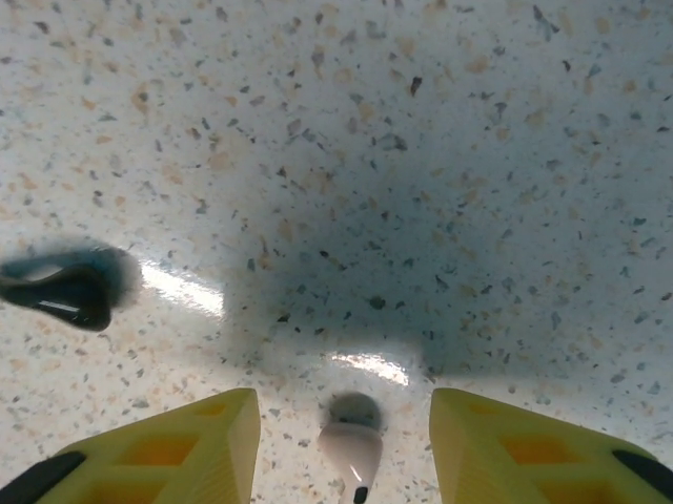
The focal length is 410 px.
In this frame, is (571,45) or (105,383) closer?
(571,45)

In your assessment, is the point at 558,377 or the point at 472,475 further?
the point at 558,377

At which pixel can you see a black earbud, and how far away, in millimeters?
(64, 290), 93 millimeters

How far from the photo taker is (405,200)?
90 millimetres

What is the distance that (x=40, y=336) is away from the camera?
0.11 metres

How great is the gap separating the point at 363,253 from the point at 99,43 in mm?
70

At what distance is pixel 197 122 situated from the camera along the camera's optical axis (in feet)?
0.28

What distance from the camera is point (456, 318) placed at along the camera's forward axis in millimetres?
98

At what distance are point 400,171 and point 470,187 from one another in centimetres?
1.5

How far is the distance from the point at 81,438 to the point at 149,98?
3.78 inches

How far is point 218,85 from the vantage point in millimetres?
84

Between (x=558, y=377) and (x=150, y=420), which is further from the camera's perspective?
(x=558, y=377)

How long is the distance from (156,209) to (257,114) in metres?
0.03

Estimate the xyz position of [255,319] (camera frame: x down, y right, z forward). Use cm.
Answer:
(1.6, -2.0, 10.1)

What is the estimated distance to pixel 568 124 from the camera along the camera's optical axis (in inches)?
3.26

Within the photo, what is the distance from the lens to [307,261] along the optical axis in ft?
0.31

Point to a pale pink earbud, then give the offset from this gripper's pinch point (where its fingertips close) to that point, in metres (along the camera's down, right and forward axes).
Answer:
(350,446), offset (0.013, 0.002, 0.009)

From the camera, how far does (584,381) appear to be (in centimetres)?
10.1

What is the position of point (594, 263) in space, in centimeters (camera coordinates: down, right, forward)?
(0.2, 5.8, 9.2)
